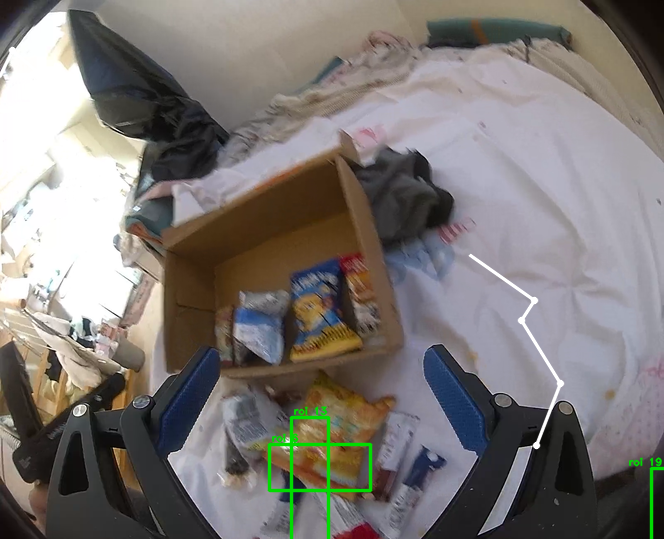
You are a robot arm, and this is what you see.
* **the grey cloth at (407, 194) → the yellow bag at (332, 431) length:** 27.1 centimeters
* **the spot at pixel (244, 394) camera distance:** 22.5 centimeters
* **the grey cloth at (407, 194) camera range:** 29.0 centimeters
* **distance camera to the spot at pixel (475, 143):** 31.8 centimeters
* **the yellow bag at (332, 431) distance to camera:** 18.9 centimeters
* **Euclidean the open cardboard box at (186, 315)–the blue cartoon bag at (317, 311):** 19.8 centimeters
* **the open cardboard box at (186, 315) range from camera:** 33.2 centimeters
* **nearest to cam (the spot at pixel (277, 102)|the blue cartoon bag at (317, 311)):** the blue cartoon bag at (317, 311)
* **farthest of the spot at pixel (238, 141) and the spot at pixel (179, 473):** the spot at pixel (238, 141)
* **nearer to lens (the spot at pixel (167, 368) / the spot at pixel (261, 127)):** the spot at pixel (167, 368)
